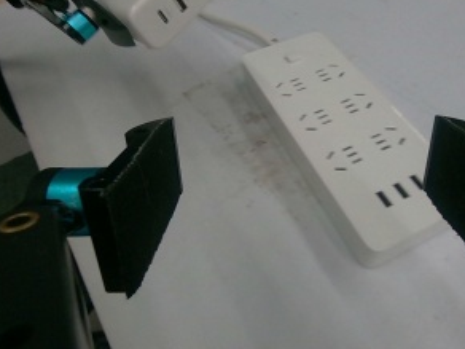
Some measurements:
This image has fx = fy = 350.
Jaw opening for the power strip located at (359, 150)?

8.6 cm

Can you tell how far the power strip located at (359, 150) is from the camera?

24.4 cm

